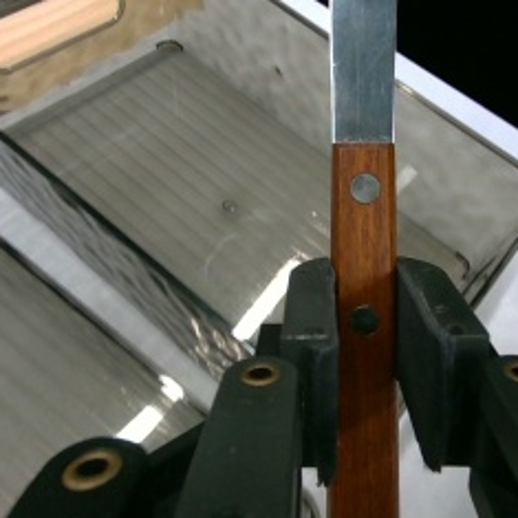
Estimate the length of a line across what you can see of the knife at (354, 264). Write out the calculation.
True span ≈ 1.1 cm
Edge pixels: (333, 264), (393, 264)
Span in pixels = 393 - 333 = 60 px
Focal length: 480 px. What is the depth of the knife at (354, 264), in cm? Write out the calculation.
Distance from the camera = focal length * true span / span in pixels = 480 * 1.1 / 60 = 8.8 cm
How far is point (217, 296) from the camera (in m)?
0.247
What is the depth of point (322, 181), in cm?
29.4
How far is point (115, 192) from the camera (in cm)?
26.6
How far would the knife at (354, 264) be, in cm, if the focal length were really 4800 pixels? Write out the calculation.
Distance from the camera = focal length * true span / span in pixels = 4800 * 1.1 / 60 = 88.0 cm
